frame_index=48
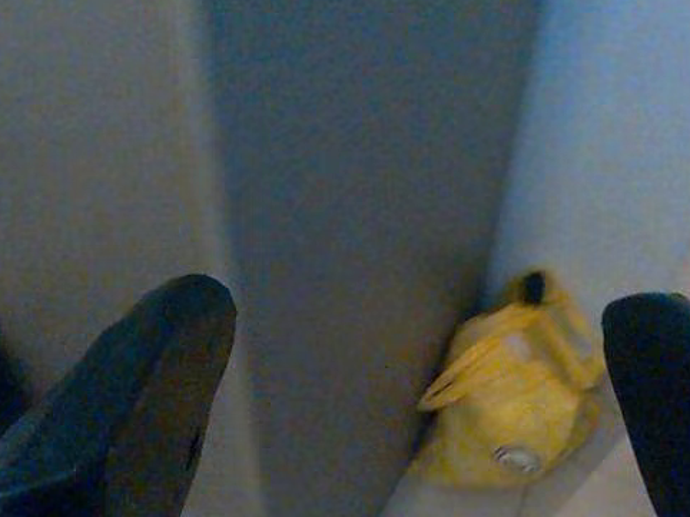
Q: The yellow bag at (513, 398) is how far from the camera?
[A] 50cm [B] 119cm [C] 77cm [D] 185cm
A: [C]
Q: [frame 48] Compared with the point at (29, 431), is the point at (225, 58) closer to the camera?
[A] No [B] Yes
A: [A]
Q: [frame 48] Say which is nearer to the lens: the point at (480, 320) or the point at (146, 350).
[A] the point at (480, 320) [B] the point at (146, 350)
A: [B]
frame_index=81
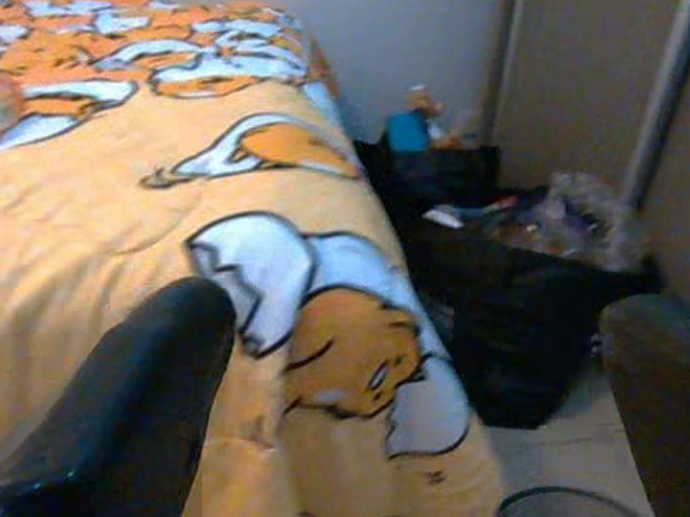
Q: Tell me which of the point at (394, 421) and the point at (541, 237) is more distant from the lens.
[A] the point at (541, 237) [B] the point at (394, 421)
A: [A]
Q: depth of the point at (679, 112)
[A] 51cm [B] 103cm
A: [B]
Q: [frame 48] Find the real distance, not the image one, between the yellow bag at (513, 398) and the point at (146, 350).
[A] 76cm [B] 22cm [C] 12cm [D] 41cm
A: [A]
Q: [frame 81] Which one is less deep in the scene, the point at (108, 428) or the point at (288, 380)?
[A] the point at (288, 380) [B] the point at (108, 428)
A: [B]
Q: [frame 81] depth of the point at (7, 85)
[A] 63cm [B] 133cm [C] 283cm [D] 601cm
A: [A]
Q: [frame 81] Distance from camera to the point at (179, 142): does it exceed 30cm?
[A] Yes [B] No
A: [A]
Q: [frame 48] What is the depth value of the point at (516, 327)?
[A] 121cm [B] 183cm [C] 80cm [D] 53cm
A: [C]
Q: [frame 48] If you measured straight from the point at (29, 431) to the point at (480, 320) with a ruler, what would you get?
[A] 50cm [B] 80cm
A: [B]
